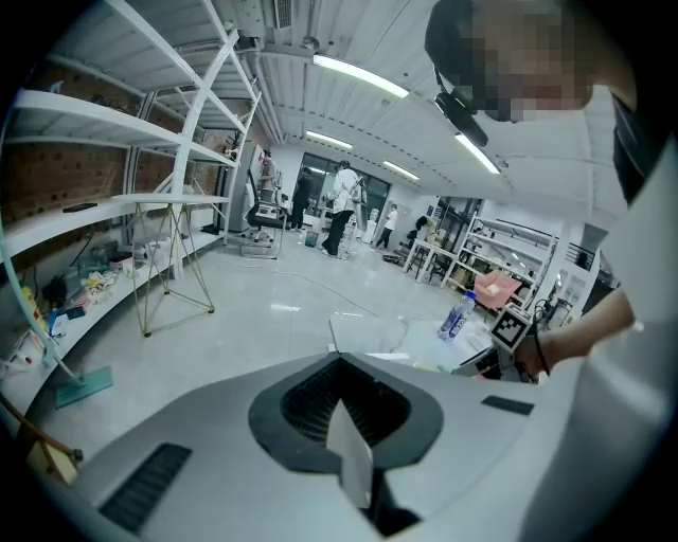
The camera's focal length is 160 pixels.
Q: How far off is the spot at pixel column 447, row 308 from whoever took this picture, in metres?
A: 2.070 m or so.
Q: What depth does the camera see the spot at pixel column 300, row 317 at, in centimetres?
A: It's about 109.6 cm away.
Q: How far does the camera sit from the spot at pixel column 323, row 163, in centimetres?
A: Maybe 465.3 cm.
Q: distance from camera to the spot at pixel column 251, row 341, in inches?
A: Somewhere near 30.6 in.
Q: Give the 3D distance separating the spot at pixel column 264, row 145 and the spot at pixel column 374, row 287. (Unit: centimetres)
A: 494.8 cm
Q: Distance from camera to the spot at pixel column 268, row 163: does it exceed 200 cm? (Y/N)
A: Y
